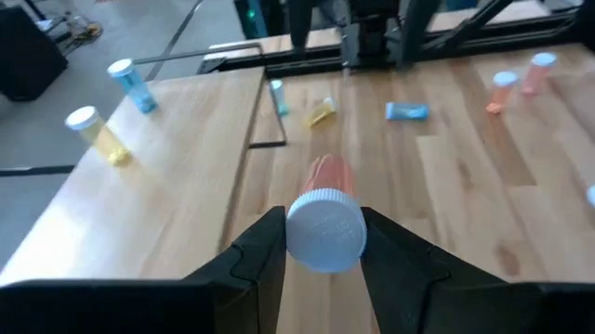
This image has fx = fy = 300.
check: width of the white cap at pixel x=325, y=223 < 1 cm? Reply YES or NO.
NO
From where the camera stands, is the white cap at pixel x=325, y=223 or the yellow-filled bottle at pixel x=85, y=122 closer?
the white cap
